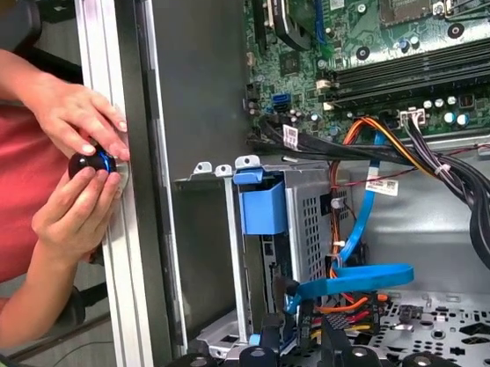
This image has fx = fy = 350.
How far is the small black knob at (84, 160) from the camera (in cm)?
43.6
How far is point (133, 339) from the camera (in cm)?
50.9
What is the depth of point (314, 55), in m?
0.331
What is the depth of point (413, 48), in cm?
29.2
